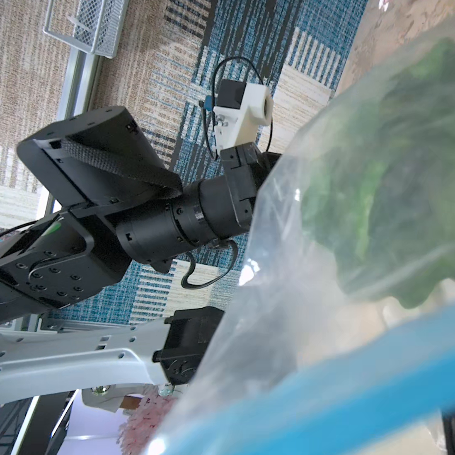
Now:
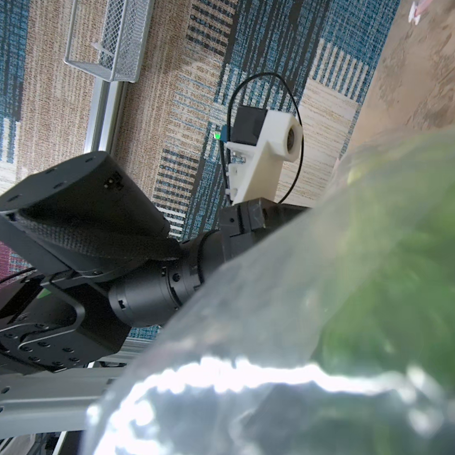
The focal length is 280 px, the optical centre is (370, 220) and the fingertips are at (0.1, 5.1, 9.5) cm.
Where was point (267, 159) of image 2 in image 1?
[249, 122]
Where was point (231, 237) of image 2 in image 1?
[232, 168]
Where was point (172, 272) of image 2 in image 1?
[176, 207]
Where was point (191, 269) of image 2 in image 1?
[193, 207]
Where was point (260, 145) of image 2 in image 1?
[242, 109]
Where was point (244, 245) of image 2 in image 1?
[243, 175]
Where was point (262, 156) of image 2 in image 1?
[245, 118]
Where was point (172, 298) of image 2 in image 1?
[177, 230]
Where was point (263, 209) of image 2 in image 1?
[254, 150]
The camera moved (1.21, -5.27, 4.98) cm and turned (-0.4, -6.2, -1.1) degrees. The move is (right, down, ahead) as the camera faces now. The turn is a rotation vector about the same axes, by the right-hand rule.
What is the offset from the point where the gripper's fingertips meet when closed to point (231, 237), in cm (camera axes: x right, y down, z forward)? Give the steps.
In image 1: (232, 168)
Lens distortion: small
Corrected for the turn = (232, 168) rotated by (0.4, 6.2, 1.1) degrees = (269, 166)
Parallax in y = 166 - 237 = -71 px
Pixels from centre = 166 - 220 = -54 px
Depth = (focal length · move down - pixels from centre · move ahead) / parallax = (280 · (-5.27) - (-54) · 4.98) / (-71) = (-1475.6 - (-268.92)) / (-71) = -1206.68 / (-71) = 17.0 cm
Right of the camera = (x - centre x) · depth / focal length = (231 - 370) · 17.0 / 280 = -8.4 cm
Down from the camera = (y - centre y) · depth / focal length = (237 - 220) · 17.0 / 280 = 1.0 cm
Offset = (right, down, depth) - fingertips = (-8.4, 1.0, 17.0) - (0.1, 5.1, 9.5) = (-8.5, -4.1, 7.5) cm
Is that point where the fingertips would close? no
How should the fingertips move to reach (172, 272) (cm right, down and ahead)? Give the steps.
In image 1: (176, 207)
Lens distortion: small
Corrected for the turn = (176, 207) rotated by (0.4, 6.2, 1.1) degrees = (218, 203)
Parallax in y = 203 - 272 = -69 px
Pixels from centre = 203 - 220 = -17 px
Depth = (focal length · move down - pixels from centre · move ahead) / parallax = (280 · (-5.27) - (-17) · 4.98) / (-69) = (-1475.6 - (-84.66)) / (-69) = -1390.94 / (-69) = 20.2 cm
Right of the camera ≈ -14.3 cm
Down from the camera ≈ 3.5 cm
Offset = (right, down, depth) - fingertips = (-14.3, 3.5, 20.2) - (0.1, 5.1, 9.5) = (-14.4, -1.6, 10.7) cm
Is that point where the fingertips would close? no
